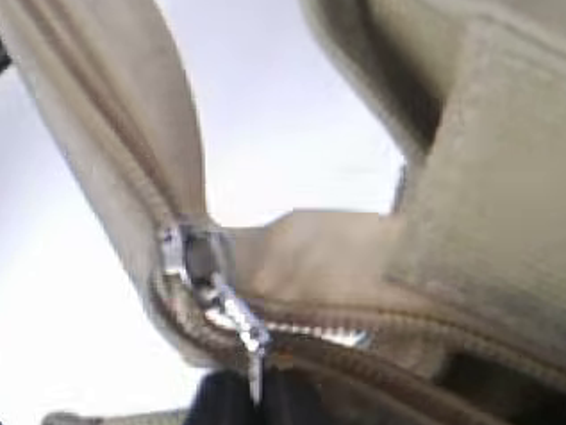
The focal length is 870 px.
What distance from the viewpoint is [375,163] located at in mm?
314

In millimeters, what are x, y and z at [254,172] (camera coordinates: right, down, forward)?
(-11, -16, 341)

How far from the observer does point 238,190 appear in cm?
34.5

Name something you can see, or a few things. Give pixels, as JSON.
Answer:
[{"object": "silver slider", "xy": [195, 268]}]

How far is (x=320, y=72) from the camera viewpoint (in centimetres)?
32.3

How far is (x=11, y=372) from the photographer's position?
0.430 metres

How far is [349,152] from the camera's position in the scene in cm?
31.9

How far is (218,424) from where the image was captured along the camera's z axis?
0.328 ft

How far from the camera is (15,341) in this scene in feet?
1.401

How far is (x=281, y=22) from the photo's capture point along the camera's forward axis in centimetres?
33.0
